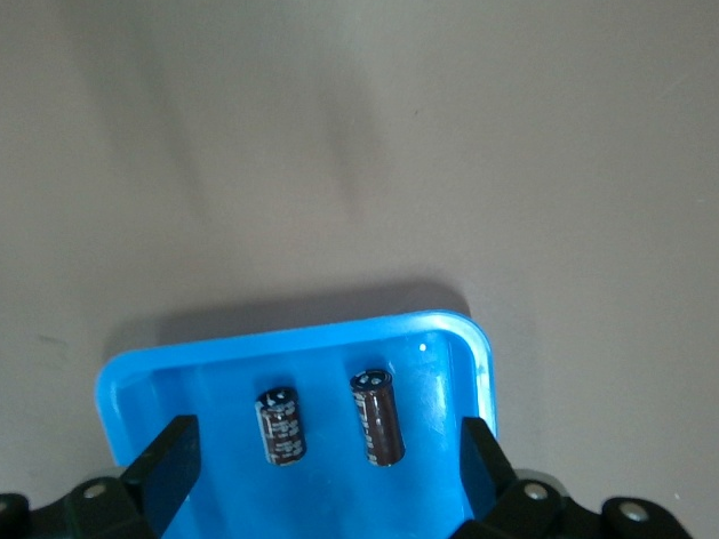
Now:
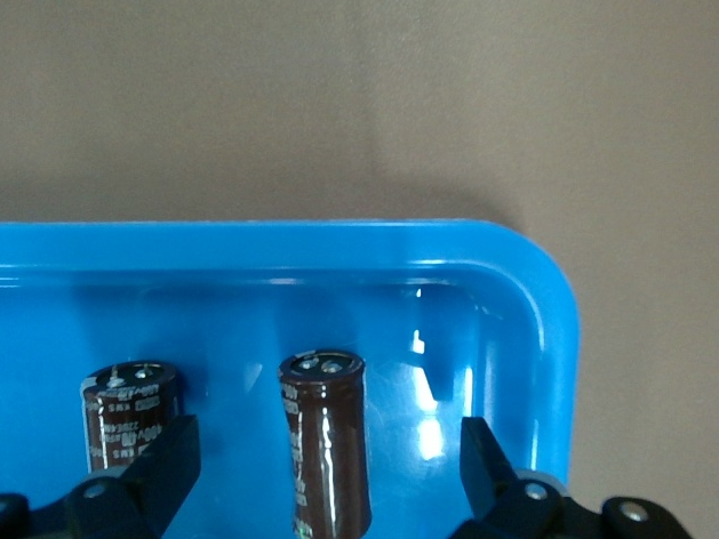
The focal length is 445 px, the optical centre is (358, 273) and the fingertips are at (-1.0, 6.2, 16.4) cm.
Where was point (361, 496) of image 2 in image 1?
[399, 440]
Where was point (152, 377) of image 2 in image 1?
[287, 397]
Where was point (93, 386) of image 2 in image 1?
[263, 406]
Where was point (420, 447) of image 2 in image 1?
[425, 411]
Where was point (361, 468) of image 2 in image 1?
[397, 427]
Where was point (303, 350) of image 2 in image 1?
[359, 371]
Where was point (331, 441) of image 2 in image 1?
[381, 417]
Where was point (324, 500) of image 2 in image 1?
[381, 444]
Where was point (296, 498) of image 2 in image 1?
[367, 444]
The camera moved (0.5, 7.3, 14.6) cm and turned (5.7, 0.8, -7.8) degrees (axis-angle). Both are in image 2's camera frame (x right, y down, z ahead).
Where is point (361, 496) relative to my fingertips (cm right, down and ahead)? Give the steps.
In image 1: (399, 440)
Lens distortion: small
With the camera's turn undone = (399, 440) rotated by (-5.7, -0.8, 7.8) degrees = (367, 496)
Shift in x = 367 − 361 = 6 px, too small to triangulate
Depth ≈ 15.0 cm
Right of the camera = (x − centre x) × depth / focal length = (361 − 358) × 15.0 / 445 = 0.1 cm
Down from the camera = (y − centre y) × depth / focal length = (496 − 273) × 15.0 / 445 = 7.5 cm
Offset = (right, down, depth) − fingertips = (0.1, 7.5, 15.0) − (-1.0, 6.2, 16.4) = (1.1, 1.3, -1.4) cm
Is that point where the fingertips would close? maybe
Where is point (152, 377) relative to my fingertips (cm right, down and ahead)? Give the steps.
In image 1: (287, 397)
Lens distortion: small
With the camera's turn undone = (287, 397) rotated by (-5.7, -0.8, 7.8) degrees = (258, 435)
Shift in x = 258 − 152 = 106 px
Pixels from centre = 258 − 358 = -100 px
Depth = (focal length × move right − pixels from centre × move ahead) / shift = (445 × 0.5 − (-100) × 14.6) / 106 = (222.5 − (-1460)) / 106 = 1682.5 / 106 = 15.9 cm
Right of the camera = (x − centre x) × depth / focal length = (152 − 358) × 15.9 / 445 = -7.4 cm
Down from the camera = (y − centre y) × depth / focal length = (377 − 273) × 15.9 / 445 = 3.7 cm
Offset = (right, down, depth) − fingertips = (-7.4, 3.7, 15.9) − (-1.0, 6.2, 16.4) = (-6.4, -2.5, -0.5) cm
Is that point where the fingertips would close? no
